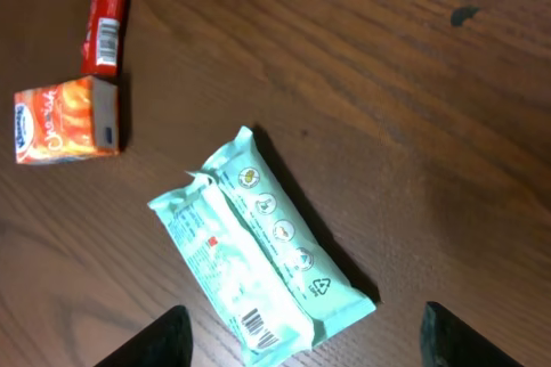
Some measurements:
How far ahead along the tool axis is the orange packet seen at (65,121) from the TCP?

0.175 meters

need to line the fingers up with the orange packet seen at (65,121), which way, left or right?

Left

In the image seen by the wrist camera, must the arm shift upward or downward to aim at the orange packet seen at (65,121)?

Up

